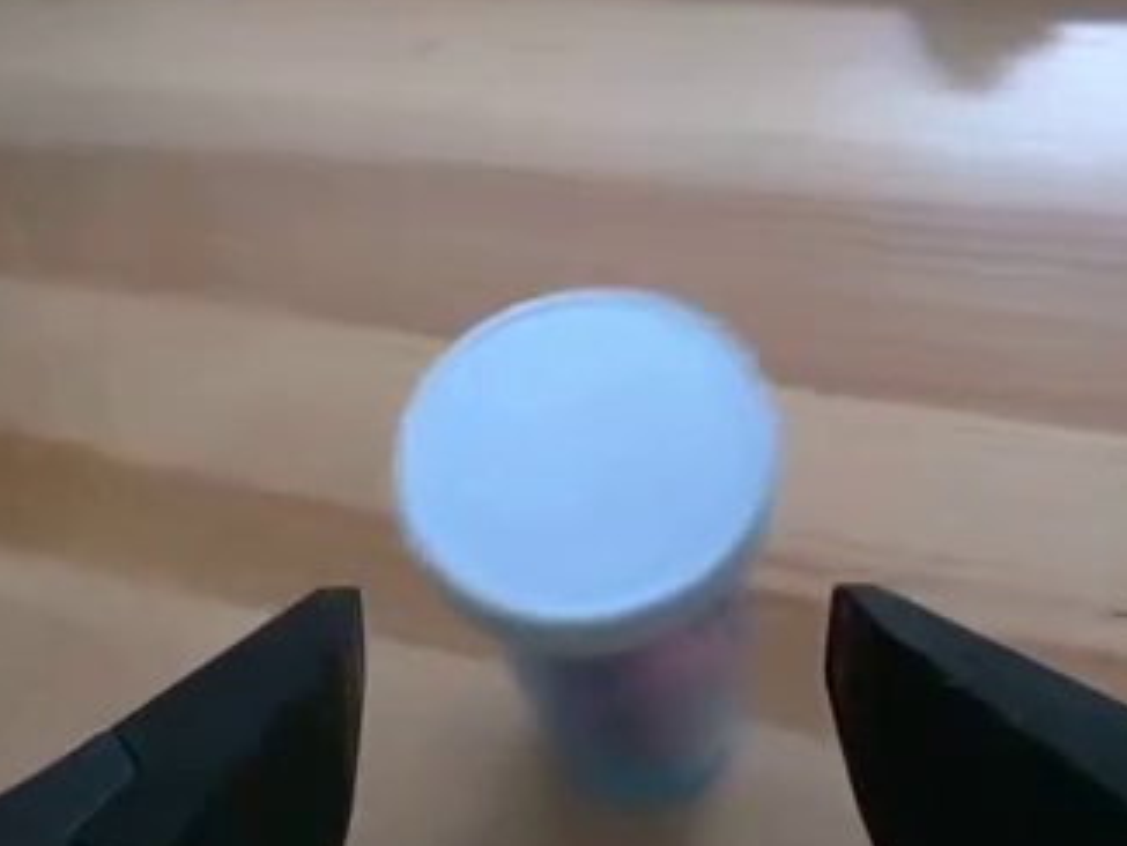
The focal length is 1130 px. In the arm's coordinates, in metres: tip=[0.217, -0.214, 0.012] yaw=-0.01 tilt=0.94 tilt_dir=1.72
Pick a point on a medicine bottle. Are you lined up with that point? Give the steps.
Medicine bottle: pixel (587, 521)
Spot straight below the gripper: (611, 624)
Offset right in the picture ≈ 0.002 m
Offset up in the picture ≈ -0.007 m (as if seen from straight overhead; perspective puts the point's pixel above the landing spot)
Picture right, in the arm's axes = (cos(yaw), sin(yaw)) = (cos(-0.01), sin(-0.01)) = (1.000, -0.010)
Picture up, in the arm's axes = (-sin(yaw), cos(yaw)) = (0.010, 1.000)
Move = offset right × picture right + offset up × picture up = 0.002 × (1.000, -0.010) + (-0.007) × (0.010, 1.000) = (0.002, -0.007) m
New position = tip + move = (0.217, -0.214) + (0.002, -0.007) = (0.219, -0.221) m
Length of the move = √(0.002² + (-0.007)²) = 0.007 m
Lined up (within 0.02 m)? 0.007 < 0.02, so yes
